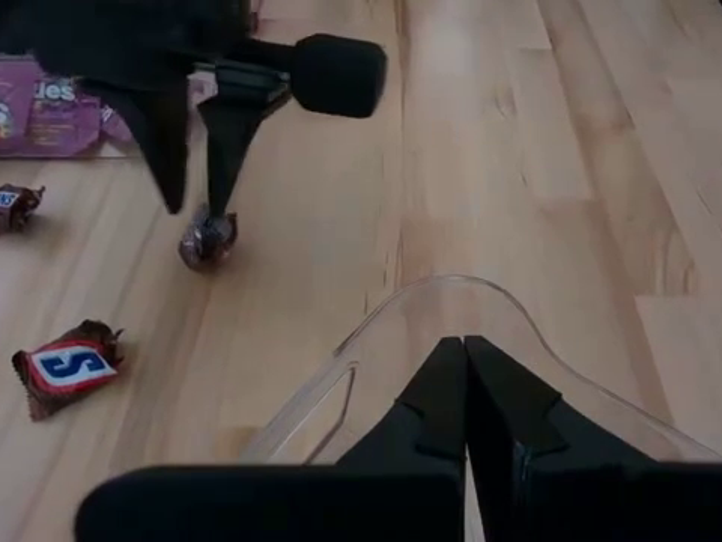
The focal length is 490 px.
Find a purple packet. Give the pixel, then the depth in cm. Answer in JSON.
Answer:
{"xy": [2, 112], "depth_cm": 36.1}

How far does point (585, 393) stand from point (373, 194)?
183 mm

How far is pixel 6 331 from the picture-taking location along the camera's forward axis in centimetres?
28.8

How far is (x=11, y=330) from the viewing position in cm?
28.9

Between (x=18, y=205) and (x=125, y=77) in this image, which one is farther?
(x=18, y=205)

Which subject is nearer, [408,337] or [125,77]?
[125,77]

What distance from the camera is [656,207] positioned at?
1.030 feet

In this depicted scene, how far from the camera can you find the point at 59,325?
0.946 feet

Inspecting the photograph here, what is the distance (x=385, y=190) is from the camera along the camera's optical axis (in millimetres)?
336

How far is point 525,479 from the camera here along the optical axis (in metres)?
0.06

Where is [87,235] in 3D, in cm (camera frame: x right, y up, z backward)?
(-17.2, 2.2, -32.7)

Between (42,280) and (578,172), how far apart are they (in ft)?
1.16

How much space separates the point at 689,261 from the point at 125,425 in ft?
1.10

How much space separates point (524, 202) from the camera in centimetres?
32.3

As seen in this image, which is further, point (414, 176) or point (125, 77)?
point (414, 176)

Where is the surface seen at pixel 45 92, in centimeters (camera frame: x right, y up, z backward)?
(-22.4, 12.7, -37.1)

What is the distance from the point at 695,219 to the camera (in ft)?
1.00

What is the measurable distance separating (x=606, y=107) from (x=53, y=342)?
0.41m
